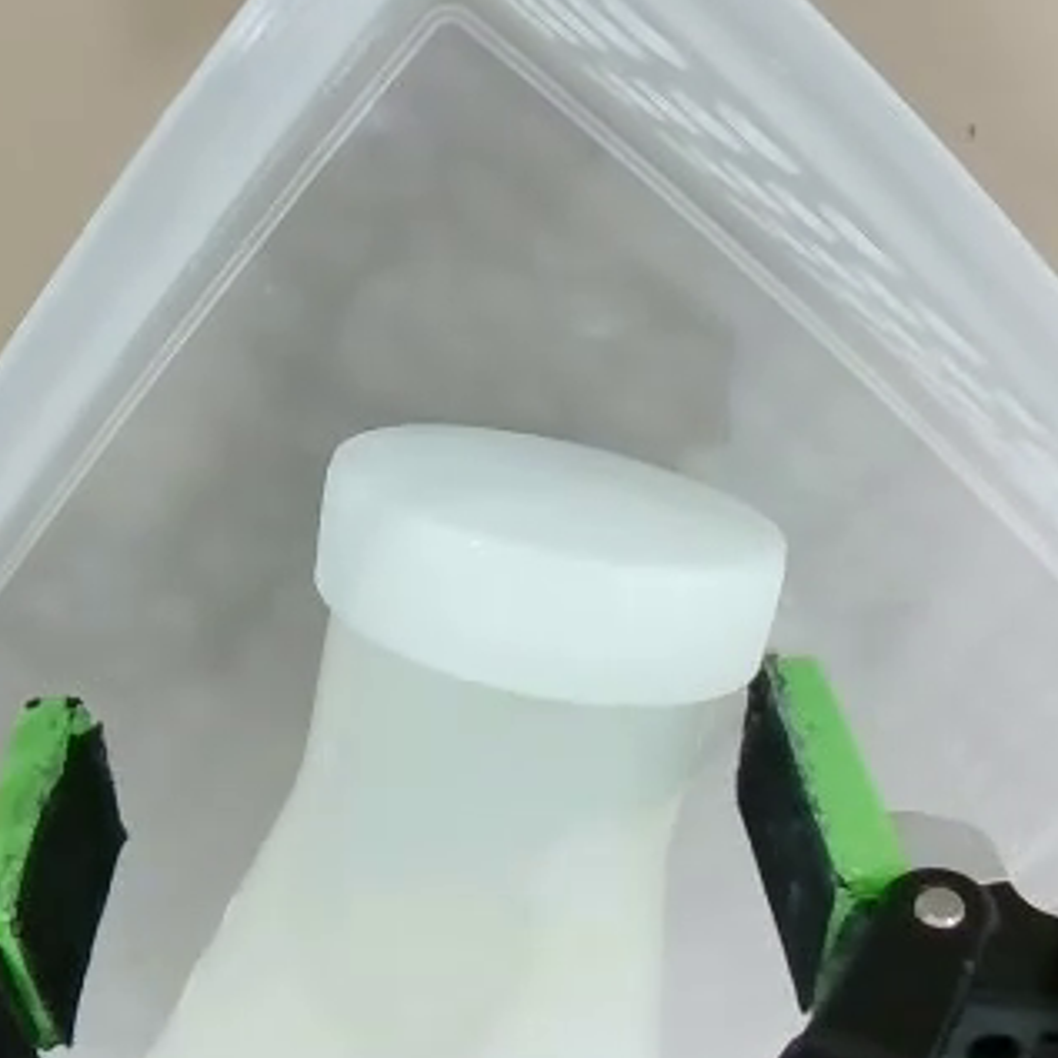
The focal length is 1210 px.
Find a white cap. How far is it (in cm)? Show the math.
Position in the image: (512, 562)
Edge pixels: (321, 523), (773, 613)
Apparent size = √((773 - 321)² + (613 - 523)²) = 461 px
True size ≈ 4.7 cm
Distance from the camera = focal length × true size / apparent size = 1210 × 4.7 / 461 = 12.3 cm
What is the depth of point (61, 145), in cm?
14.4
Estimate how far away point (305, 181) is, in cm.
14.6
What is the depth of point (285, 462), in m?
0.162
